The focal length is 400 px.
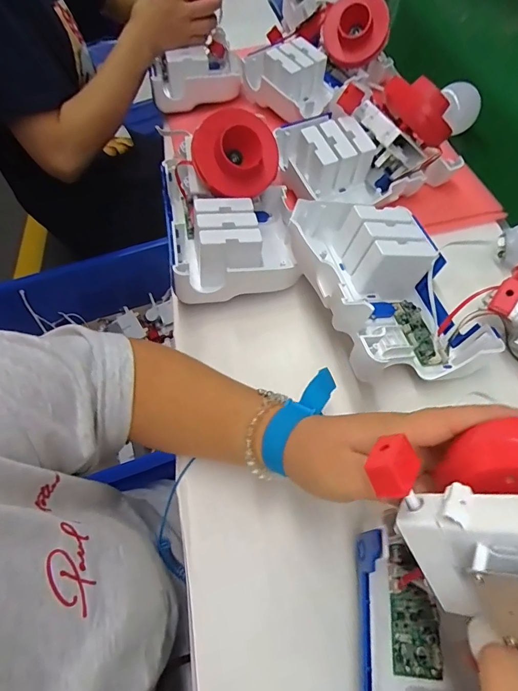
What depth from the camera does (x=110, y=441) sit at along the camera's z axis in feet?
1.056

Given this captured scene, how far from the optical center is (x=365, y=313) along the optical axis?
311mm

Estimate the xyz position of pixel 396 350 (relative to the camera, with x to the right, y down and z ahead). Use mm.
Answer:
(115, 4, 332)

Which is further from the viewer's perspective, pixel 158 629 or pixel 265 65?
pixel 265 65

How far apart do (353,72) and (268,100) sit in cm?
13.1

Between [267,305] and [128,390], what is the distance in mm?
169

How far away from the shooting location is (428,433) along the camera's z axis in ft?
0.696

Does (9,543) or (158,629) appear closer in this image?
(9,543)

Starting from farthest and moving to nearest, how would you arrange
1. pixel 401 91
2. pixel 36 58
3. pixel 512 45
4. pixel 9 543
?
pixel 512 45
pixel 36 58
pixel 401 91
pixel 9 543

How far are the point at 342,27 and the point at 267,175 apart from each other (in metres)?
0.301

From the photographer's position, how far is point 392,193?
1.440 feet

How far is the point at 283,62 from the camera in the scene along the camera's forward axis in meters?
0.544

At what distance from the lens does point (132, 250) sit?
73.3 cm

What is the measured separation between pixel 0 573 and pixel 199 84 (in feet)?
2.093

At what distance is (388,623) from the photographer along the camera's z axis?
0.254 meters

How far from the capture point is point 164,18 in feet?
1.824

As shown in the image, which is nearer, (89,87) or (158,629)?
(158,629)

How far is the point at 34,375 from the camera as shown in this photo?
0.263 m

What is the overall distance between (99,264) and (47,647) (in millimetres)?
634

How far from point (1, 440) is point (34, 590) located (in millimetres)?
83

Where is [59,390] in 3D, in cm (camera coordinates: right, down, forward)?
(-13.7, 3.1, 27.3)

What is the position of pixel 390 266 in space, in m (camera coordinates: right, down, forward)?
(0.114, -0.068, 0.345)

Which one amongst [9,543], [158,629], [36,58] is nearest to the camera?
[9,543]
